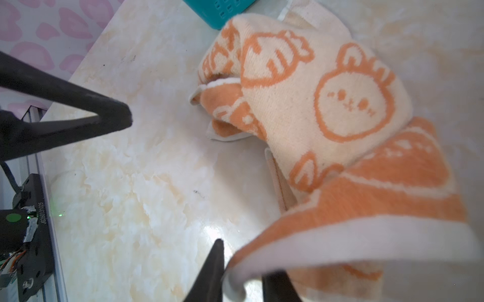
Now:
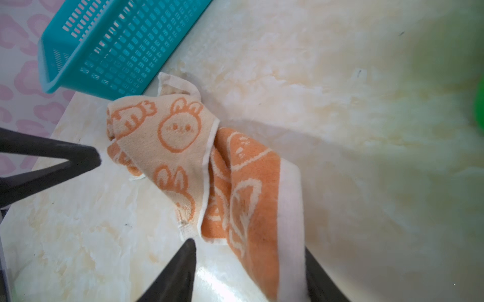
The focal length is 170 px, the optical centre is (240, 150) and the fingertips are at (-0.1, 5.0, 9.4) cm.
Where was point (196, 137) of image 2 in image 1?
[383, 125]
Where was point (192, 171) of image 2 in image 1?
[357, 180]
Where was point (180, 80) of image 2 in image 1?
[325, 13]
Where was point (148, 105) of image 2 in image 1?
[297, 40]
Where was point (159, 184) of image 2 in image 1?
[300, 181]
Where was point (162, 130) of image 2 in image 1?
[320, 95]
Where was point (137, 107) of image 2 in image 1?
[281, 38]
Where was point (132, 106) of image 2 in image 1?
[273, 34]
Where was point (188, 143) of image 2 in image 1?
[360, 132]
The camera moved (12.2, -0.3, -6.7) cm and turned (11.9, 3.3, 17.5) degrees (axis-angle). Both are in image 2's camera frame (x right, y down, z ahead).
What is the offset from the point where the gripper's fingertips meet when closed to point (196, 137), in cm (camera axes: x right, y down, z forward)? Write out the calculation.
Same point in image 1: (383, 125)
Lens distortion: small
With the camera's turn undone = (383, 125) rotated by (-11.9, -3.3, -17.5) degrees = (355, 123)
Shift in x = 355 - 196 = 159 px
Pixels from centre = 355 - 240 = 115 px
Depth = (focal length * move right - pixels from centre * move ahead) / shift = (170 * 12.2 - 115 * (-6.7)) / 159 = (2074 - (-770.5)) / 159 = 2844.5 / 159 = 17.9 cm
Right of the camera = (x - centre x) * depth / focal length = (196 - 240) * 17.9 / 170 = -4.6 cm
Down from the camera = (y - centre y) * depth / focal length = (137 - 150) * 17.9 / 170 = -1.4 cm
From the fingertips = (right, down, depth) - fingertips = (-4.6, -1.4, 17.9) - (-0.1, 5.0, 9.4) = (-4.5, -6.4, 8.5) cm
Between the fingers? no
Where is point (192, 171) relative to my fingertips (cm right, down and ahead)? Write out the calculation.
Same point in image 1: (357, 180)
Lens distortion: small
With the camera's turn undone = (357, 180) rotated by (-11.9, -3.3, -17.5) degrees = (356, 180)
Shift in x = 356 - 192 = 164 px
Pixels from centre = 356 - 240 = 116 px
Depth = (focal length * move right - pixels from centre * move ahead) / shift = (170 * 12.2 - 116 * (-6.7)) / 164 = (2074 - (-777.2)) / 164 = 2851.2 / 164 = 17.4 cm
Right of the camera = (x - centre x) * depth / focal length = (192 - 240) * 17.4 / 170 = -4.9 cm
Down from the camera = (y - centre y) * depth / focal length = (171 - 150) * 17.4 / 170 = 2.1 cm
From the fingertips = (right, down, depth) - fingertips = (-4.9, 2.1, 17.4) - (-0.1, 5.0, 9.4) = (-4.8, -2.9, 8.0) cm
Between the fingers? no
